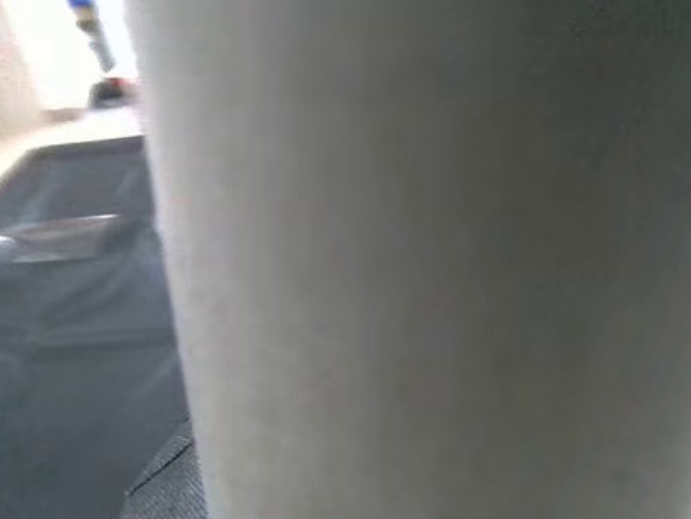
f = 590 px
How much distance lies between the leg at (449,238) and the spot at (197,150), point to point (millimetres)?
around 19 millimetres
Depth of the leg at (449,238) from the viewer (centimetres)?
around 4.0 centimetres
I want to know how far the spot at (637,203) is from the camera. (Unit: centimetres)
around 3.8 centimetres
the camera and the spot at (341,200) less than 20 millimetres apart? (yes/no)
no
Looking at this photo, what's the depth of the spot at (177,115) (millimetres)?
around 44 millimetres
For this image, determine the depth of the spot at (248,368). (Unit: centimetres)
around 4.9 centimetres
